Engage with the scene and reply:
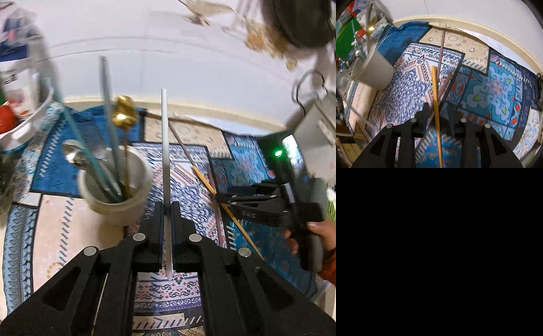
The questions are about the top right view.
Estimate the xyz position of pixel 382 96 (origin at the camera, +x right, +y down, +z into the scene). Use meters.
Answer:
(-0.145, 0.029, 0.175)

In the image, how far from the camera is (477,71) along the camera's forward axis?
159mm

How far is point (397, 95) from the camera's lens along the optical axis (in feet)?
0.56

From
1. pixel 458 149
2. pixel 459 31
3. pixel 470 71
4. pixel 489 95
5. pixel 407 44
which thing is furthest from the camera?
pixel 407 44

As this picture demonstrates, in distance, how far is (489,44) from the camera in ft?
0.55

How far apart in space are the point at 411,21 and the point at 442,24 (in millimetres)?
148

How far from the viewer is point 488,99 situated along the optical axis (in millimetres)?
135

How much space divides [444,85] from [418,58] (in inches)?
3.95

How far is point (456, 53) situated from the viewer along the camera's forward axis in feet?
0.60

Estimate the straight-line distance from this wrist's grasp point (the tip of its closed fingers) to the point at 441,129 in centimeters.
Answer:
4.6

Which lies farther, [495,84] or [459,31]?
[459,31]

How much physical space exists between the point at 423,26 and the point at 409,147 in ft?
1.13

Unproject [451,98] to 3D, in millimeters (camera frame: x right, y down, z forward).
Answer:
(27, 25, 150)

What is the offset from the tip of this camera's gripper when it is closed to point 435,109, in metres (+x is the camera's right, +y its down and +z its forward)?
(-0.004, 0.009, 0.014)

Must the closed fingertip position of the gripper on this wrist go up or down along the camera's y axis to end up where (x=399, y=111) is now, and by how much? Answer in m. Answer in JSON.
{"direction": "down", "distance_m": 0.021}

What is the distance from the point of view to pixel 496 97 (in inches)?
5.26

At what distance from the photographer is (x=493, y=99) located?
0.13 m

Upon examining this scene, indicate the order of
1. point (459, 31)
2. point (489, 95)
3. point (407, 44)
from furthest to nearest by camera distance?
1. point (407, 44)
2. point (459, 31)
3. point (489, 95)

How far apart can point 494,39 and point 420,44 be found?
23.1 centimetres

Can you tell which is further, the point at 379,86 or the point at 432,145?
the point at 379,86

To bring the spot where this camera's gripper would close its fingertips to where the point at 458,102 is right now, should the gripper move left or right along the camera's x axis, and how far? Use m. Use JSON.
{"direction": "right", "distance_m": 0.038}

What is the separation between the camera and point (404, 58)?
0.20m

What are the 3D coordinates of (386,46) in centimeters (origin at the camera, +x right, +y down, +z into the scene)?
(-21.0, -16.2, 25.1)

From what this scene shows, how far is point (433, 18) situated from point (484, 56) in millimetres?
212

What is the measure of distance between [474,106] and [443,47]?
16.3 centimetres

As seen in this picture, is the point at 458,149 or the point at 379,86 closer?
the point at 458,149

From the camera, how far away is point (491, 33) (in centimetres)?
15.7
